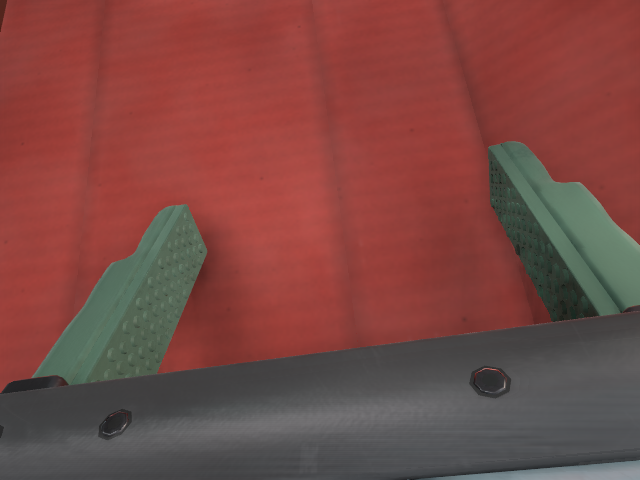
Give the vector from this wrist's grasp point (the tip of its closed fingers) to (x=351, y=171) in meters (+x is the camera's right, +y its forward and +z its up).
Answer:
(0.007, 0.026, 0.014)

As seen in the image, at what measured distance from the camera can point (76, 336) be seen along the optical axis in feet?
0.346

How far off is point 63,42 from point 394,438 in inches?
9.47

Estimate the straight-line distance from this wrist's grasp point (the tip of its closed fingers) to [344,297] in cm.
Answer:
3.3

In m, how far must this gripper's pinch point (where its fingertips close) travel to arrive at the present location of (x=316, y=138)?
0.044

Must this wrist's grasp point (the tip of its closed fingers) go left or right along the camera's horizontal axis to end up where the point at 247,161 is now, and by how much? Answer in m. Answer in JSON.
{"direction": "left", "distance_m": 0.034}

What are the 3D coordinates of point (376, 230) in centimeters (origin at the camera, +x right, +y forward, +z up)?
(2.0, 16.8, 0.3)

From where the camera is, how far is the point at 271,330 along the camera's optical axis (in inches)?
6.25

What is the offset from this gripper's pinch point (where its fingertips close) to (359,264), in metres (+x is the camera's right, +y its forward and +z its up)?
(0.009, 0.012, -0.021)

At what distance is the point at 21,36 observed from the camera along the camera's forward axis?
8.87 inches

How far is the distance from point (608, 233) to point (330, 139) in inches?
4.43

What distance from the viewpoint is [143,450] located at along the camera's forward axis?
6.0 centimetres

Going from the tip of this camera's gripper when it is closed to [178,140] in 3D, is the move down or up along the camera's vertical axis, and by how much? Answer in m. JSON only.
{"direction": "up", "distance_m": 0.029}

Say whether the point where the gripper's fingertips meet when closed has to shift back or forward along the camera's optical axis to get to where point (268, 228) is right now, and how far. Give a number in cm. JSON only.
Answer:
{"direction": "forward", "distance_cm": 2.1}

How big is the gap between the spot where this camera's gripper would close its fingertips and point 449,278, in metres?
0.046

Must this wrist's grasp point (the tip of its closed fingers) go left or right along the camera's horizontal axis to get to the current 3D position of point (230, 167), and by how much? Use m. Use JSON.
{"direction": "left", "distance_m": 0.040}

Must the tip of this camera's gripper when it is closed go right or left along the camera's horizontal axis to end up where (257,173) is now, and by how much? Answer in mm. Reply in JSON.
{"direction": "left", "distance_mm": 29}

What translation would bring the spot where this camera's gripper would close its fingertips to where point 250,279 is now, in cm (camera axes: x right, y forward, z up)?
(-3.0, 1.4, -2.6)

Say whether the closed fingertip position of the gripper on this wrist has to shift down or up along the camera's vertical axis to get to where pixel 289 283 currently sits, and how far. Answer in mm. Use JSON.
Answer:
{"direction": "down", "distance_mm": 27}

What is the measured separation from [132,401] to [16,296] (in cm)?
13.5
